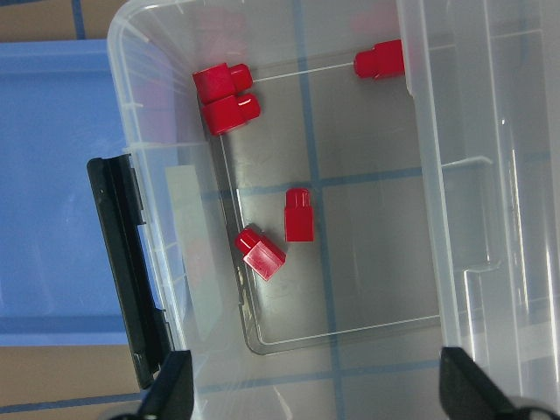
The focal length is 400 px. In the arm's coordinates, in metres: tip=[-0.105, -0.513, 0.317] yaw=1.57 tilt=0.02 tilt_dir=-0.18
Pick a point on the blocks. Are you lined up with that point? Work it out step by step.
Blocks: at (297, 214)
Going straight down, the gripper lands at: (295, 231)
Error right in the picture: about 0.003 m
Error up in the picture: about 0.019 m
Picture right, in the arm's axes = (cos(yaw), sin(yaw)) = (cos(1.57), sin(1.57)) = (0.001, 1.000)
Picture up, in the arm's axes = (-sin(yaw), cos(yaw)) = (-1.000, 0.001)
Move = error right * picture right + error up * picture up = 0.003 * (0.001, 1.000) + 0.019 * (-1.000, 0.001) = (-0.019, 0.003) m
Target = tip + move = (-0.105, -0.513) + (-0.019, 0.003) = (-0.124, -0.510) m
Length of the move = sqrt((-0.019)^2 + 0.003^2) = 0.019 m
Lined up (within 0.02 m)? 0.019 < 0.02, so yes
